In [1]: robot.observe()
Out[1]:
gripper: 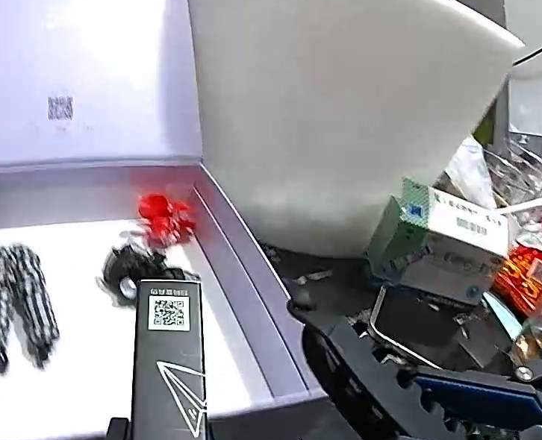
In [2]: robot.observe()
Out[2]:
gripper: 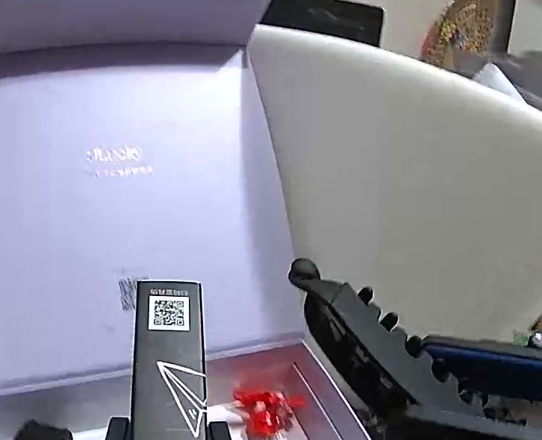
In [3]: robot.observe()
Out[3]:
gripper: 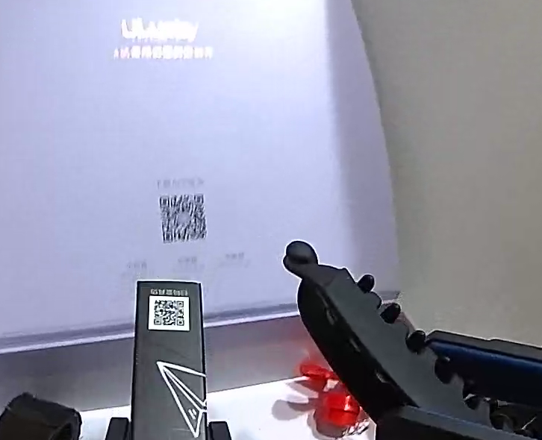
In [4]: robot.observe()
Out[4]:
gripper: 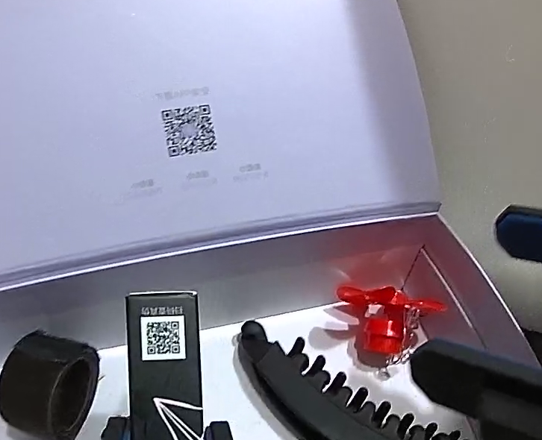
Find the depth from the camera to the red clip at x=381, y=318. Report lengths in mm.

About 204 mm.

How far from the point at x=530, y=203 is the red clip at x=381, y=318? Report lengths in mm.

About 97 mm.

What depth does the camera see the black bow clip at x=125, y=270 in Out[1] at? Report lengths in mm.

About 286 mm.

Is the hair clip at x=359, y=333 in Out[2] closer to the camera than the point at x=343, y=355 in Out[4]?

Yes.

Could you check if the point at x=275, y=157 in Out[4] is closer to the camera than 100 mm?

No.

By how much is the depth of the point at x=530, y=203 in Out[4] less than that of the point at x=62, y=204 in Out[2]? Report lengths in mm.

54 mm.

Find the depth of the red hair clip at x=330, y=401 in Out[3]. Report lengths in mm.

About 218 mm.

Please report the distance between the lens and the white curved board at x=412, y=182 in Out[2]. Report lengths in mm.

About 278 mm.

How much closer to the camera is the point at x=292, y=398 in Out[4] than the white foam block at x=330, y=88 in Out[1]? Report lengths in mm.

171 mm.

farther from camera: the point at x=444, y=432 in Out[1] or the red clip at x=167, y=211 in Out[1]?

The red clip at x=167, y=211 in Out[1].

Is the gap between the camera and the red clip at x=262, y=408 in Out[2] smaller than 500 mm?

Yes.

